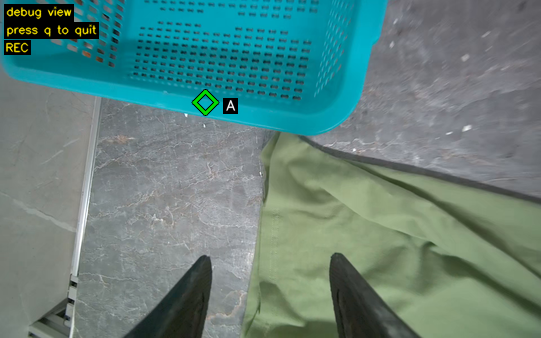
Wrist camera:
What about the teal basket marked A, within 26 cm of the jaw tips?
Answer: yes
